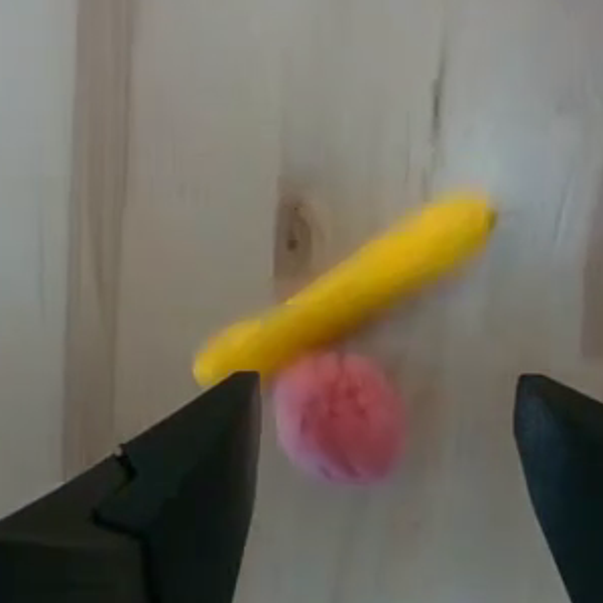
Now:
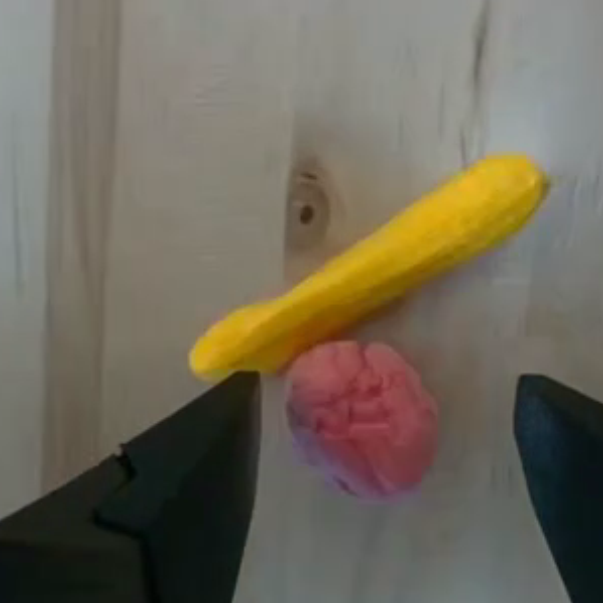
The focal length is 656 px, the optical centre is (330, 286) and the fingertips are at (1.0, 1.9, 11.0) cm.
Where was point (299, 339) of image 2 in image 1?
[287, 350]
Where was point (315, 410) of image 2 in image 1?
[302, 411]
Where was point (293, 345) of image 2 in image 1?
[282, 355]
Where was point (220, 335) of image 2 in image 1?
[220, 347]
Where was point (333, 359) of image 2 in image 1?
[316, 367]
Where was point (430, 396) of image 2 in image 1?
[399, 397]
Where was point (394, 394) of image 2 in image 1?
[367, 396]
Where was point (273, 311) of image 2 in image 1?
[266, 325]
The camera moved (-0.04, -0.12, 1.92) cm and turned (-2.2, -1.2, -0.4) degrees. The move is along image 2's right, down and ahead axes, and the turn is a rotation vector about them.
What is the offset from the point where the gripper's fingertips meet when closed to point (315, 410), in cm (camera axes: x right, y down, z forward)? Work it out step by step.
In image 1: (302, 411)
Lens distortion: small
Corrected for the turn = (302, 411) rotated by (2.2, 1.2, 0.4) degrees = (315, 385)
Disparity in y = 385 - 410 = -25 px
Pixels from centre = 385 - 286 = 99 px
Depth = (focal length * move down - pixels from centre * move ahead) / disparity = (656 * (-0.12) - 99 * 1.92) / (-25) = (-78.72 - 190.08) / (-25) = -268.8 / (-25) = 10.8 cm
Right of the camera = (x - centre x) * depth / focal length = (315 - 330) * 10.8 / 656 = -0.2 cm
Down from the camera = (y - centre y) * depth / focal length = (410 - 286) * 10.8 / 656 = 2.0 cm
Offset = (right, down, depth) - fingertips = (-0.2, 2.0, 10.8) - (1.0, 1.9, 11.0) = (-1.2, 0.1, -0.2) cm
Is that point where the fingertips would close? yes
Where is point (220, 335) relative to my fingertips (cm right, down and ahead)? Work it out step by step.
In image 1: (220, 347)
Lens distortion: small
Corrected for the turn = (220, 347) rotated by (2.2, 1.2, 0.4) degrees = (234, 321)
Disparity in x = 234 - 220 = 14 px
Pixels from centre = 234 - 330 = -96 px
Depth = (focal length * move right - pixels from centre * move ahead) / disparity = (656 * (-0.04) - (-96) * 1.92) / 14 = (-26.24 - (-184.32)) / 14 = 158.08 / 14 = 11.3 cm
Right of the camera = (x - centre x) * depth / focal length = (220 - 330) * 11.3 / 656 = -1.9 cm
Down from the camera = (y - centre y) * depth / focal length = (335 - 286) * 11.3 / 656 = 0.8 cm
Offset = (right, down, depth) - fingertips = (-1.9, 0.8, 11.3) - (1.0, 1.9, 11.0) = (-2.9, -1.1, 0.3) cm
Is that point where the fingertips would close? maybe
